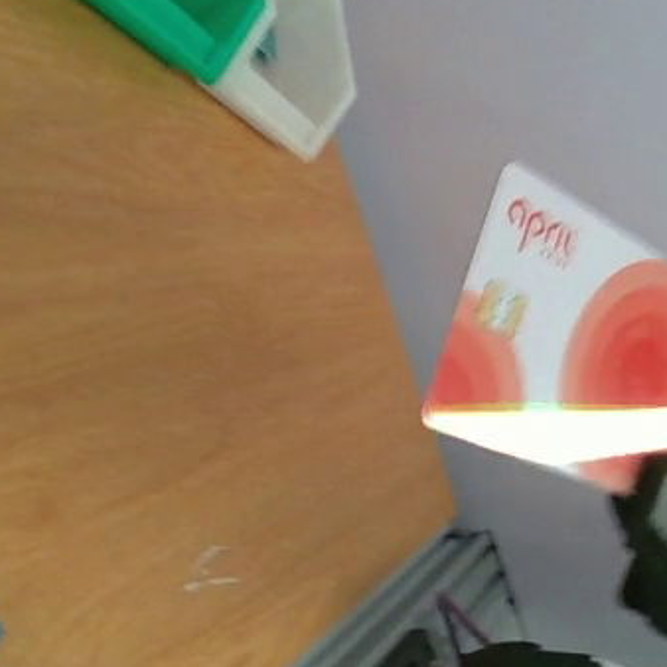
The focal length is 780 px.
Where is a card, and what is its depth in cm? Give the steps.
Position in the image: (587, 340)
Edge pixels: (544, 464), (625, 233)
Span in the image = sqrt((625 - 544)**2 + (464 - 233)**2) = 245 px
True span ~ 5.2 cm
Depth = focal length * true span / span in the image = 780 * 5.2 / 245 = 16.6 cm
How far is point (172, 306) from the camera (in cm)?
48.1
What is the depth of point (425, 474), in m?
0.717
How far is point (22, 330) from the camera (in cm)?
37.9
